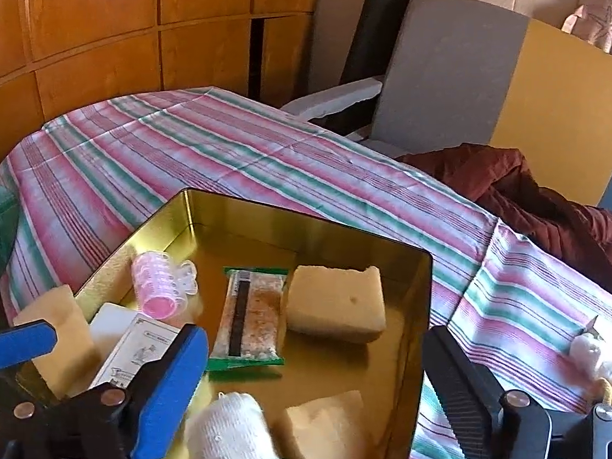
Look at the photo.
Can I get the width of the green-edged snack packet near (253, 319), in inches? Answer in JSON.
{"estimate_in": 2.1}

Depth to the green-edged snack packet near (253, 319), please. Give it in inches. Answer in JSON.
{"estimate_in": 10.7}

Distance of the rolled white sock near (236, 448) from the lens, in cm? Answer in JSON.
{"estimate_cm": 16.5}

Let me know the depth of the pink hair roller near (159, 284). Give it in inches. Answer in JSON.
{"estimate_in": 10.7}

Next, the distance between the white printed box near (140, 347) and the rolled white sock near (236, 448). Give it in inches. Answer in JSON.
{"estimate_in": 3.7}

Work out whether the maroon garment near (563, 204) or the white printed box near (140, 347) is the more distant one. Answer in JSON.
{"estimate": "maroon garment"}

